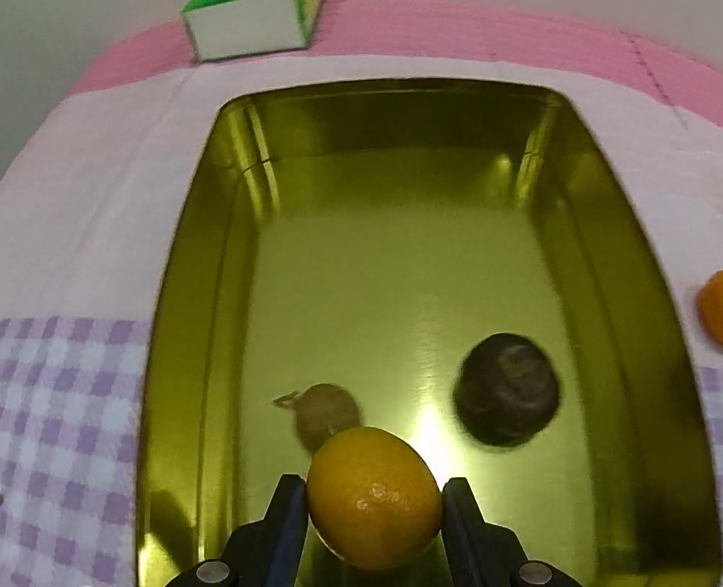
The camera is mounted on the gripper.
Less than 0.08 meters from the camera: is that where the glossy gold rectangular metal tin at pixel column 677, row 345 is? No.
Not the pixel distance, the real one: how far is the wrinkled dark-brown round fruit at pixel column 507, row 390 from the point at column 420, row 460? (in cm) About 4.6 centimeters.
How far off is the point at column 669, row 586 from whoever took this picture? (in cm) About 10.0 centimeters.
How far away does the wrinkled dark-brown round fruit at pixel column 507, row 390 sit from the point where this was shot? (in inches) About 5.5 inches.
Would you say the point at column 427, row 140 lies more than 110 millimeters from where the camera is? Yes.
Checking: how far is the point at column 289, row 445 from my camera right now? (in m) About 0.156 meters.
